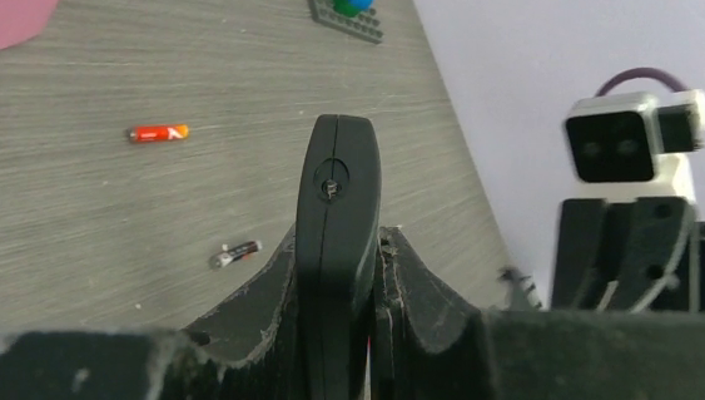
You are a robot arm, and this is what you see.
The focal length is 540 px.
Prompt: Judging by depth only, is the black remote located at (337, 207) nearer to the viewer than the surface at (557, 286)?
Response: yes

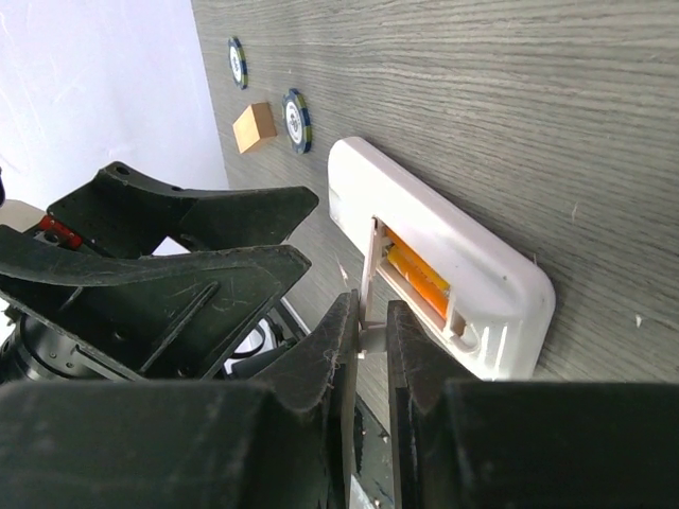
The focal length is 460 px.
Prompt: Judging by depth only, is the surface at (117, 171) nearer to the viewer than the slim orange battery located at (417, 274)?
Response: no

